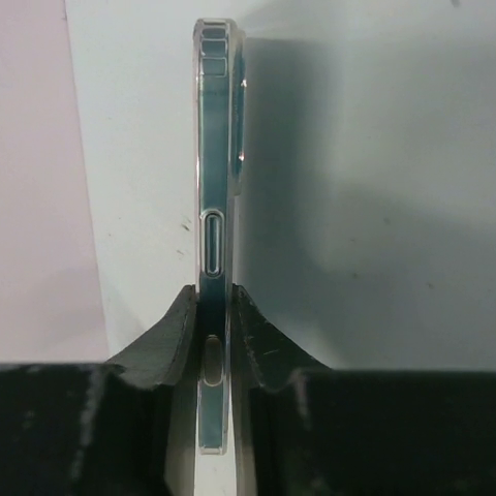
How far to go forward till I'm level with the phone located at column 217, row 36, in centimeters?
2.5 cm

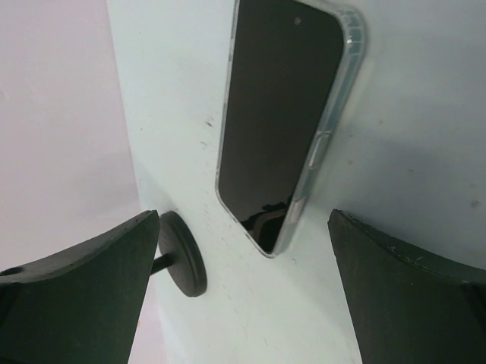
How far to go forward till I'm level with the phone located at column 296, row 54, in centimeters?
4.3 cm

